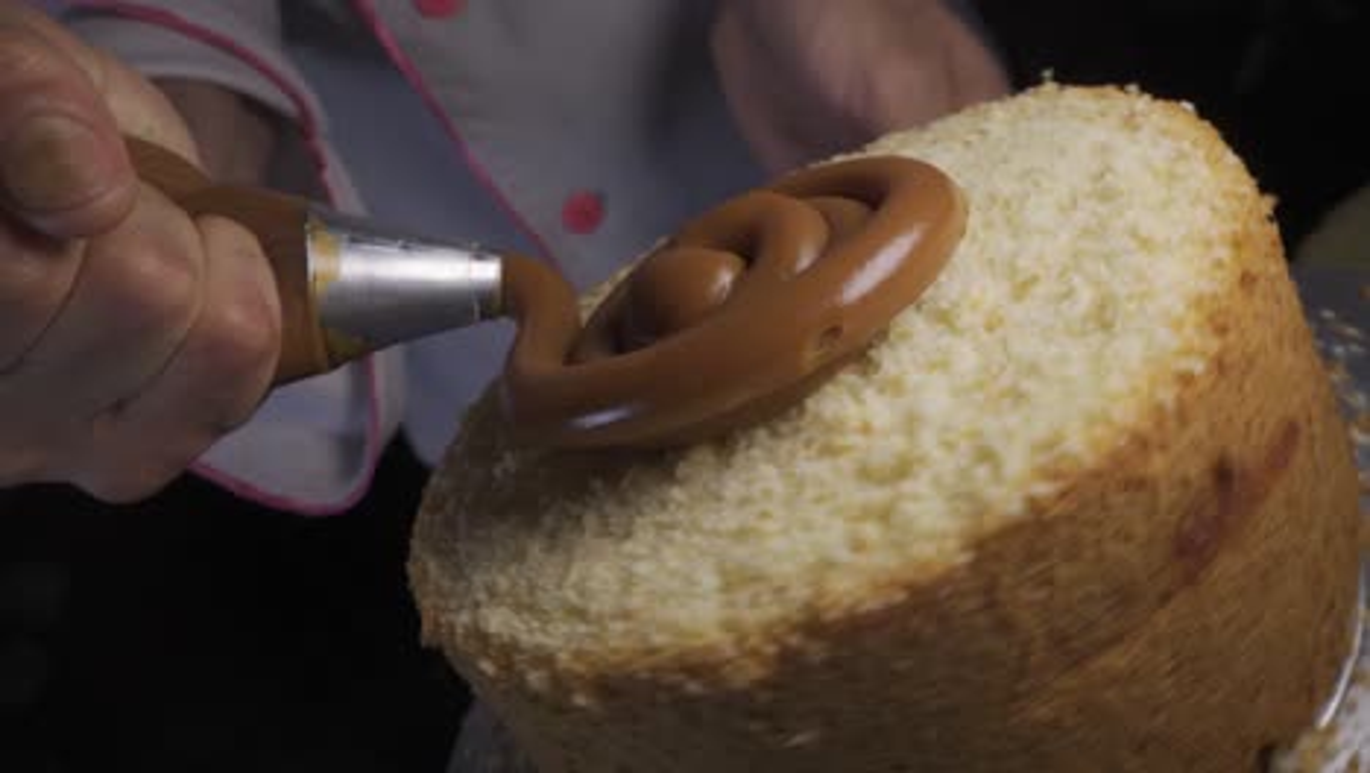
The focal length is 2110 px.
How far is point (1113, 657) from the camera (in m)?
0.431
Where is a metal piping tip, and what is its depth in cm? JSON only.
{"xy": [393, 285], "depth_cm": 46.3}
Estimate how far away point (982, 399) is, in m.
0.434
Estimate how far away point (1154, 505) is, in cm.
42.2
